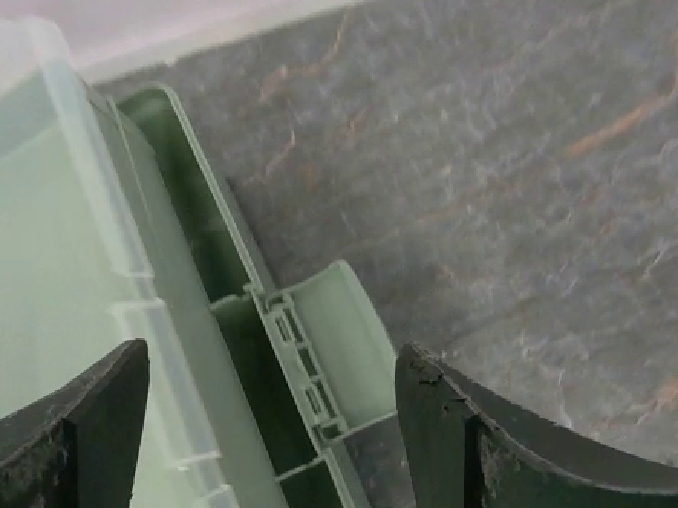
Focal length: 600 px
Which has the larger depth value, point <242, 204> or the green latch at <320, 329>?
Point <242, 204>

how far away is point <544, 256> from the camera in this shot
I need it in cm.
41.6 cm

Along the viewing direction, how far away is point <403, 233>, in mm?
441 mm

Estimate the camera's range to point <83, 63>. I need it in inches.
21.6 in

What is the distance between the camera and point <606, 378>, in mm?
388 mm

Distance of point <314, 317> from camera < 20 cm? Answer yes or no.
No

